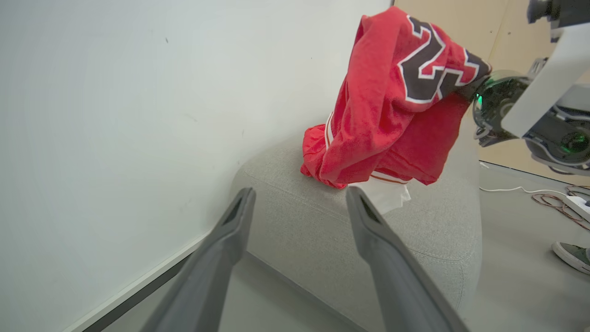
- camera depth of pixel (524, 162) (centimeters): 124
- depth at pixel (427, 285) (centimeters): 6
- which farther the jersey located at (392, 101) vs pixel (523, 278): pixel (523, 278)
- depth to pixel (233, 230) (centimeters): 8
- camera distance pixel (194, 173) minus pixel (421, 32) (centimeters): 43
